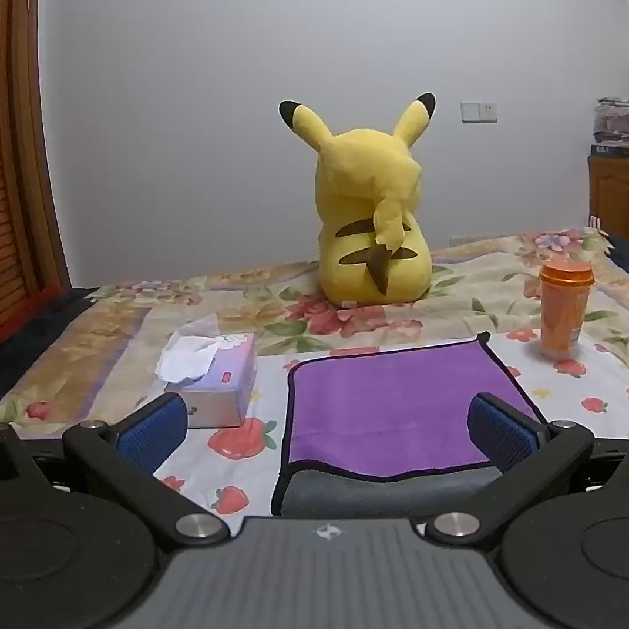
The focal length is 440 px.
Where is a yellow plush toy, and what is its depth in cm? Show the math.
Position in the image: (368, 212)
Endpoints: (358, 129), (367, 305)
Size in pixels = √((367 − 358)² + (305 − 129)²) = 176 px
Physical size ≈ 35.5 cm
Depth = focal length × physical size ÷ size in pixels = 440 × 35.5 ÷ 176 = 88.8 cm
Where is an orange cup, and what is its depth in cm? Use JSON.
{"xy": [565, 309], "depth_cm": 53.6}
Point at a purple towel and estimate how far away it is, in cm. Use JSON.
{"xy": [386, 406], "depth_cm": 50.7}
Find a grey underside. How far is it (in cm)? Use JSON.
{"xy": [386, 494], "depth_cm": 34.4}
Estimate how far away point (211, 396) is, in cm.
47.9
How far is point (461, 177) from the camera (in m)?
1.827
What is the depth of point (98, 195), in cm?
173.8
